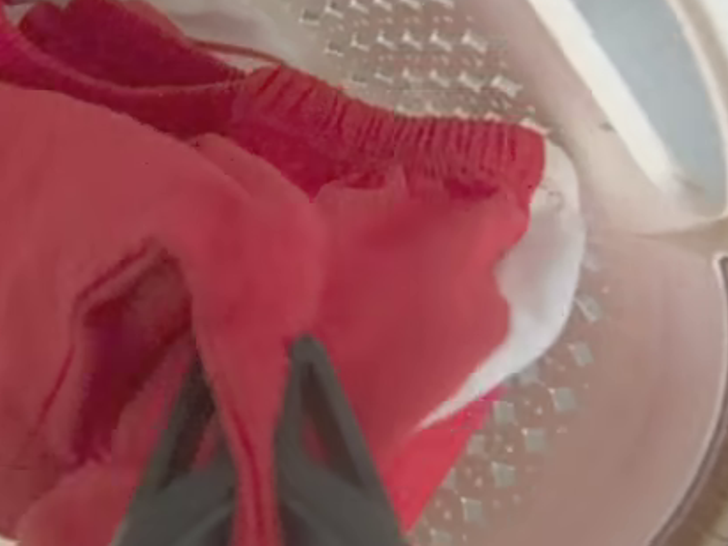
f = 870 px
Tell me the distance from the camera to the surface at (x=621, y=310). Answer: 23.8 centimeters from the camera.
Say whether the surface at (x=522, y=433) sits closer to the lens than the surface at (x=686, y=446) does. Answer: No
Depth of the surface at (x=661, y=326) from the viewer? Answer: I'd estimate 22.5 centimeters.
